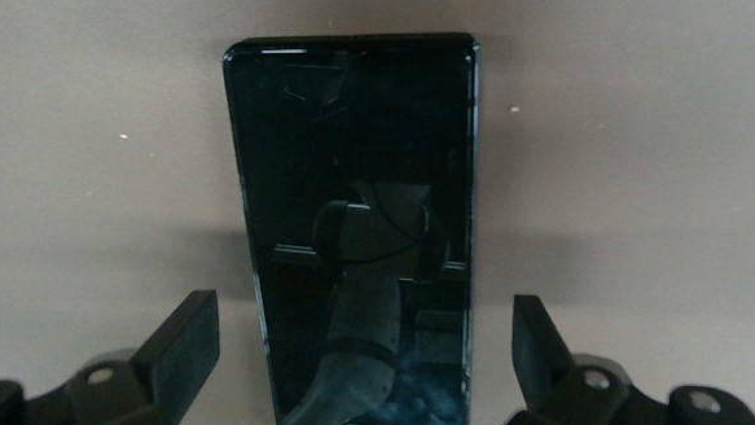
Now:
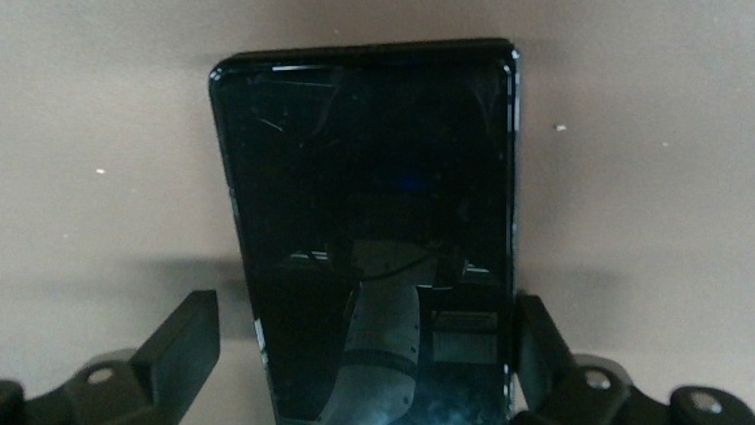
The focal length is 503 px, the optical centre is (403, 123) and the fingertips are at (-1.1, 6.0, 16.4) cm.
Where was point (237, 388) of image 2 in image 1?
[241, 356]
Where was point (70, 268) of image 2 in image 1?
[92, 225]
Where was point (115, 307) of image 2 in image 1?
[131, 272]
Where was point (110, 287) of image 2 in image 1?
[127, 245]
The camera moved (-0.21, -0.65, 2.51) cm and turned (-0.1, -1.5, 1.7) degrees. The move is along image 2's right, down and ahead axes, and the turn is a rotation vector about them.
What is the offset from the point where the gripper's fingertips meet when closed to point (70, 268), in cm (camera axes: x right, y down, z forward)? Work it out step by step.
Match in image 1: (92, 225)
Lens distortion: small
Corrected for the turn = (92, 225) rotated by (0.1, 1.5, -1.7) degrees = (113, 231)
Parallax in x = 113 - 70 = 43 px
Pixels from centre = 113 - 403 = -290 px
Depth = (focal length · move right - pixels from centre · move ahead) / parallax = (503 · (-0.21) - (-290) · 2.51) / 43 = (-105.63 - (-727.9)) / 43 = 622.27 / 43 = 14.5 cm
Right of the camera = (x - centre x) · depth / focal length = (70 - 403) · 14.5 / 503 = -9.6 cm
Down from the camera = (y - centre y) · depth / focal length = (268 - 123) · 14.5 / 503 = 4.2 cm
From the fingertips = (right, down, depth) - fingertips = (-9.6, 4.2, 14.5) - (-1.1, 6.0, 16.4) = (-8.5, -1.8, -1.9) cm
Would the fingertips close on that exact spot? no
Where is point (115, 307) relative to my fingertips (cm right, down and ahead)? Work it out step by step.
Match in image 1: (131, 272)
Lens distortion: small
Corrected for the turn = (131, 272) rotated by (0.1, 1.5, -1.7) degrees = (152, 277)
Parallax in x = 152 - 115 = 37 px
Pixels from centre = 152 - 403 = -251 px
Depth = (focal length · move right - pixels from centre · move ahead) / parallax = (503 · (-0.21) - (-251) · 2.51) / 37 = (-105.63 - (-630.01)) / 37 = 524.38 / 37 = 14.2 cm
Right of the camera = (x - centre x) · depth / focal length = (115 - 403) · 14.2 / 503 = -8.1 cm
Down from the camera = (y - centre y) · depth / focal length = (307 - 123) · 14.2 / 503 = 5.2 cm
From the fingertips = (right, down, depth) - fingertips = (-8.1, 5.2, 14.2) - (-1.1, 6.0, 16.4) = (-7.0, -0.8, -2.2) cm
Would the fingertips close on that exact spot? no
